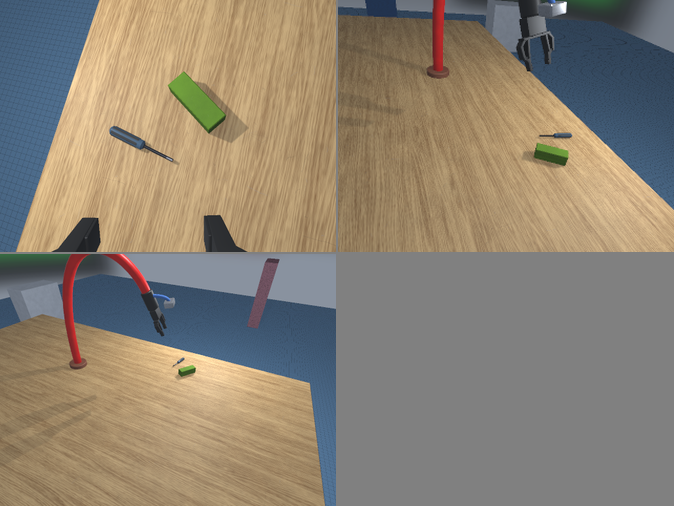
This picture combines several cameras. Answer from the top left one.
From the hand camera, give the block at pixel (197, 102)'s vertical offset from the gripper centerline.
Up 5.2 cm
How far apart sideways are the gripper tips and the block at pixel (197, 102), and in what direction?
Right 4.7 cm
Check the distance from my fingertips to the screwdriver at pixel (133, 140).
23.0 cm
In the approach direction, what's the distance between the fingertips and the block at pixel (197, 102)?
21.4 cm
